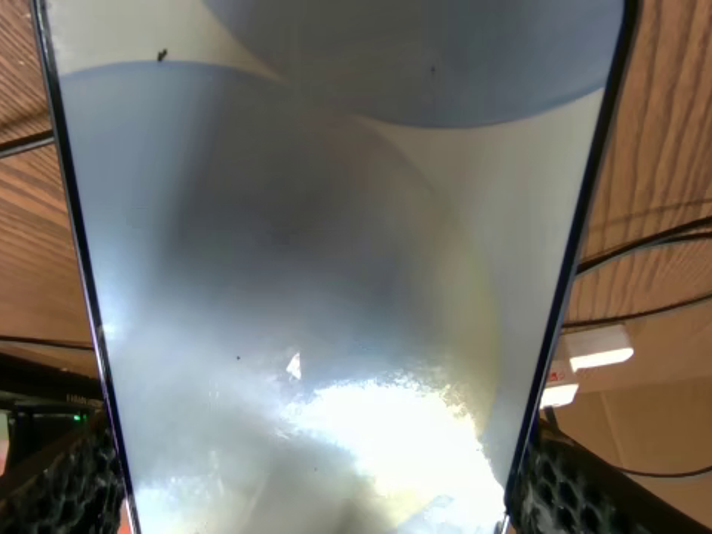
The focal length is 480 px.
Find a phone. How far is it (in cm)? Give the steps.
Location: (331, 153)
Edge pixels: (80, 267), (573, 267)
Span in the image = 573 − 80 = 493 px
Physical span ≈ 7.5 cm
Distance from the camera = focal length × physical span / span in the image = 480 × 7.5 / 493 = 7.3 cm
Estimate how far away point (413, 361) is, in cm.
7.9
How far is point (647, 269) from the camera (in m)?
0.330
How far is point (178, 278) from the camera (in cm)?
7.4
